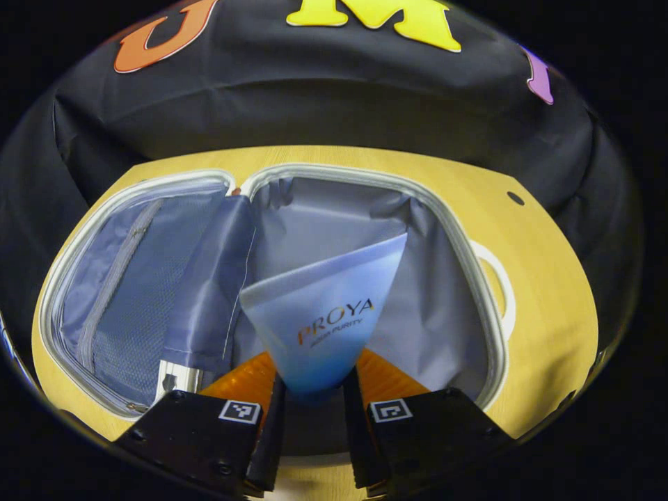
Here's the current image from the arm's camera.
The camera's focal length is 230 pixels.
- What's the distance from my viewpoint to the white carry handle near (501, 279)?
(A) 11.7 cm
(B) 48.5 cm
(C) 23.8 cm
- (C) 23.8 cm
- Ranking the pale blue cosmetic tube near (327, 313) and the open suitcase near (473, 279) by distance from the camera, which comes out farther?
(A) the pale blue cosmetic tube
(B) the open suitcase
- (B) the open suitcase
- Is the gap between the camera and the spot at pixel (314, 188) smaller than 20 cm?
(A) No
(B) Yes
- (A) No
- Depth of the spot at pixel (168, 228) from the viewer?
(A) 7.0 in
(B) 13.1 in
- (A) 7.0 in
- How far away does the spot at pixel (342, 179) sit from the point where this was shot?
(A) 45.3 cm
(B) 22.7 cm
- (B) 22.7 cm
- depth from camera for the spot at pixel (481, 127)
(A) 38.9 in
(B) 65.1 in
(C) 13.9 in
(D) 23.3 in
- (C) 13.9 in
